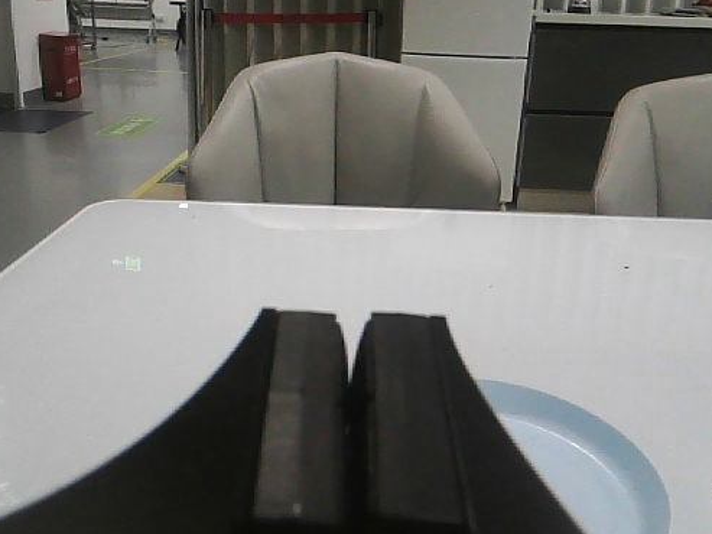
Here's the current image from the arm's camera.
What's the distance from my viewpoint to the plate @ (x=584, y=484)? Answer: about 0.428 m
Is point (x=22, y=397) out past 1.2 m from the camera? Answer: no
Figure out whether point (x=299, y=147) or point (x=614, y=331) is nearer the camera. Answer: point (x=614, y=331)
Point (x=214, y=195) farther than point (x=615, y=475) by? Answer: about 0.641 m
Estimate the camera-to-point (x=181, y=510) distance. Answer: about 0.070 m
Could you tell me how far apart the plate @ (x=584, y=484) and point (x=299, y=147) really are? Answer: about 0.845 m
